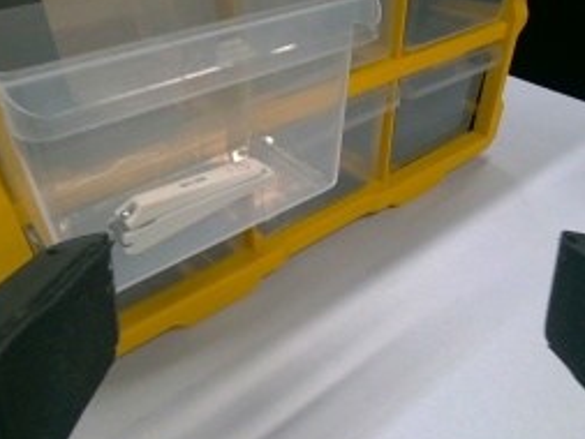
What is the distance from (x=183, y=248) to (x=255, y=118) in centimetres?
5.3

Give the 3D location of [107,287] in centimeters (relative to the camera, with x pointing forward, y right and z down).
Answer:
(9.2, -3.4, 1.3)

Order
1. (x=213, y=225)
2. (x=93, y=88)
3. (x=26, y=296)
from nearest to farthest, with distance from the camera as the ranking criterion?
(x=26, y=296) → (x=93, y=88) → (x=213, y=225)

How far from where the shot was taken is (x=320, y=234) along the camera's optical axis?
1.161ft

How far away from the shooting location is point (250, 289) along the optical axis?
32.5 cm

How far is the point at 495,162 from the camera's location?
0.452 meters

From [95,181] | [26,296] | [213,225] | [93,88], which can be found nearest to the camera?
[26,296]

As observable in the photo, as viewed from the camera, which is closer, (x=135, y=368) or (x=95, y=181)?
(x=95, y=181)

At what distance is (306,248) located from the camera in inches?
14.28

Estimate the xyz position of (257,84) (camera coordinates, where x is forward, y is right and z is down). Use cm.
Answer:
(16.5, -1.2, -4.4)

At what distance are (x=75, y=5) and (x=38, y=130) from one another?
0.314ft

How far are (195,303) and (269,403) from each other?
0.072 m

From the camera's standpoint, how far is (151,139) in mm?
152

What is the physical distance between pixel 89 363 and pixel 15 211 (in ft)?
0.483

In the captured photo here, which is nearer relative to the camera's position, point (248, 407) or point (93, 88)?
point (93, 88)

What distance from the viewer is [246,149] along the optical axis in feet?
0.586

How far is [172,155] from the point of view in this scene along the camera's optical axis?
0.526ft

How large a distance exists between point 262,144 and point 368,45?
0.158m

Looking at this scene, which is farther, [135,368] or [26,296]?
[135,368]

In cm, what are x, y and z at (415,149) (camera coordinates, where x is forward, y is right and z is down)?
(40.2, 9.7, -5.6)

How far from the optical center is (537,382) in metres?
0.276

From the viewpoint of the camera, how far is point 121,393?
0.271 metres
